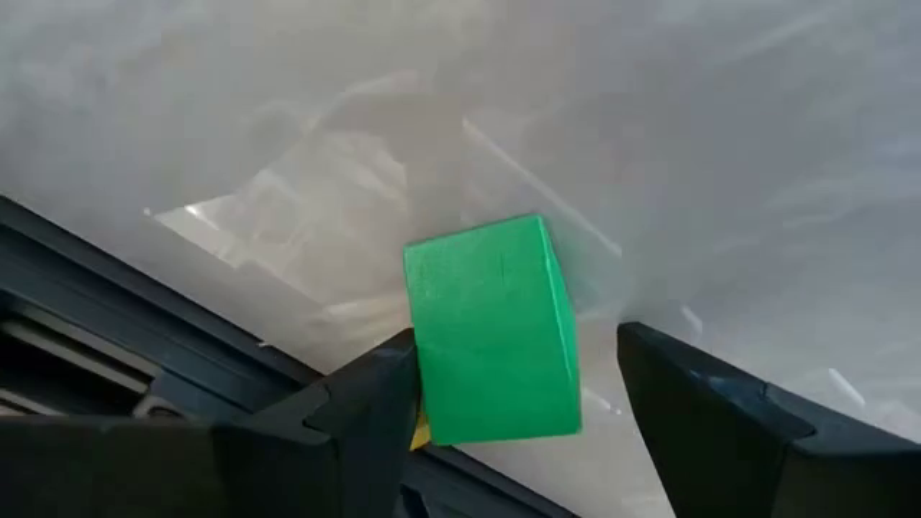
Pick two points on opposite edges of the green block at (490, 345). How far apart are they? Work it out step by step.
True size ~ 4.3 cm
Edge pixels: (482, 225), (497, 440)
Size in the image = sqrt((497 - 482)**2 + (440 - 225)**2) = 216 px
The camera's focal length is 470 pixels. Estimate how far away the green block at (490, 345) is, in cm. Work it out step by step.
Depth = focal length * true size / size in the image = 470 * 4.3 / 216 = 9.4 cm
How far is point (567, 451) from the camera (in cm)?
14.4
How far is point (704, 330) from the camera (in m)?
0.102
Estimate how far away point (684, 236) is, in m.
0.086
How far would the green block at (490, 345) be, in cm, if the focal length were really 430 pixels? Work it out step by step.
Depth = focal length * true size / size in the image = 430 * 4.3 / 216 = 8.6 cm
